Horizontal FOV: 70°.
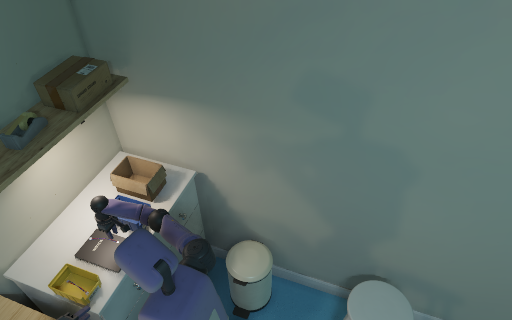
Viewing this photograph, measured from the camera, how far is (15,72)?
4.234ft

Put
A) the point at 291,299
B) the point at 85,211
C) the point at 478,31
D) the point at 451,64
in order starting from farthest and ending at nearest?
the point at 291,299, the point at 85,211, the point at 451,64, the point at 478,31

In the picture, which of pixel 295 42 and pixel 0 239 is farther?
pixel 0 239

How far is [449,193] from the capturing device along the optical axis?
1404 mm

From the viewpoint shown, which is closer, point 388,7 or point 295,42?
point 388,7

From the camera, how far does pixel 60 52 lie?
145.1 cm

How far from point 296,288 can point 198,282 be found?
130.4cm

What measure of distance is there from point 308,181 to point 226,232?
74.5cm

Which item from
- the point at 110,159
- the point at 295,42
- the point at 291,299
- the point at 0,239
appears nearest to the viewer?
the point at 295,42

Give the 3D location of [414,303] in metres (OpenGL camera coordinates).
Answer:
(0.850, -0.770, -1.964)

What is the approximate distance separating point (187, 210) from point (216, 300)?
0.781 meters

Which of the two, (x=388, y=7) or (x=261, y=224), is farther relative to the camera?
(x=261, y=224)

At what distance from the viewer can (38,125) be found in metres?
1.256

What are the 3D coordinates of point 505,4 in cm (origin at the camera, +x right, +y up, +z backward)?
(64.4, 40.2, -94.6)

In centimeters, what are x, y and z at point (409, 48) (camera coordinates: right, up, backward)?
(46.2, 33.6, -110.2)

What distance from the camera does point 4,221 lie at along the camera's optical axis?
1387 millimetres

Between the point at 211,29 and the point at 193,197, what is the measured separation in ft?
2.937

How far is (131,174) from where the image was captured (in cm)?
178.8

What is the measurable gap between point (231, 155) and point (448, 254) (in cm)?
106.7

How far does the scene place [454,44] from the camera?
3.448ft

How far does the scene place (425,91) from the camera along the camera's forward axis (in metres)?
1.172

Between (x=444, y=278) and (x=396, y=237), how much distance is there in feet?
1.110

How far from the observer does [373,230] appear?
169.6cm
